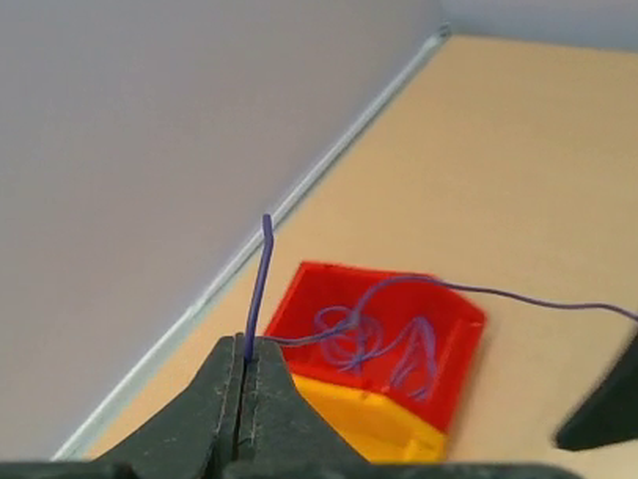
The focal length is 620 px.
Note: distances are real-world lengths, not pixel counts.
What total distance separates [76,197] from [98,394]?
24.5cm

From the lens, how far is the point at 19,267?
0.586 m

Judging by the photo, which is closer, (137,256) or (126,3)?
(126,3)

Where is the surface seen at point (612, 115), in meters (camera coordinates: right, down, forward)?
(0.316, -0.133, 0.696)

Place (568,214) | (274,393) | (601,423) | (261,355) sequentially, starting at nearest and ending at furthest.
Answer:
(274,393)
(261,355)
(601,423)
(568,214)

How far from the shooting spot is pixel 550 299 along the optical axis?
0.579 metres

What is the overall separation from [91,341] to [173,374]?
0.100 m

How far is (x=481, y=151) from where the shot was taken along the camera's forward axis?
0.734 m

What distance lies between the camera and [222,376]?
0.111m

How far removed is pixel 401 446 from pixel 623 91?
0.469 metres

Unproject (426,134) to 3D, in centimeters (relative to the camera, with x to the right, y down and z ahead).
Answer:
(13.3, -13.0, 79.1)

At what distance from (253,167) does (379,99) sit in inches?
8.73

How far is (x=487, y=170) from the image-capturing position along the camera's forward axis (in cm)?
71.3

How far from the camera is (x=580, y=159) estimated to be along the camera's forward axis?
672 millimetres

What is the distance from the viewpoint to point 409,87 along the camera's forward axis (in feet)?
2.838

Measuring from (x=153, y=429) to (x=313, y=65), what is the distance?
73.5 centimetres

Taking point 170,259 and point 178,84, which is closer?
point 178,84

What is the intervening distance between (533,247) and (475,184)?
11.3cm

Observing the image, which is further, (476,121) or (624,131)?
(476,121)

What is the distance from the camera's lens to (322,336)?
2.031 feet

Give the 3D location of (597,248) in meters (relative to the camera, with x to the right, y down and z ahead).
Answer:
(0.261, 0.010, 0.596)

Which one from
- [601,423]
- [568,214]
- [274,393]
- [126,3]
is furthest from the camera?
[568,214]

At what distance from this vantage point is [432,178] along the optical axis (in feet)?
2.413
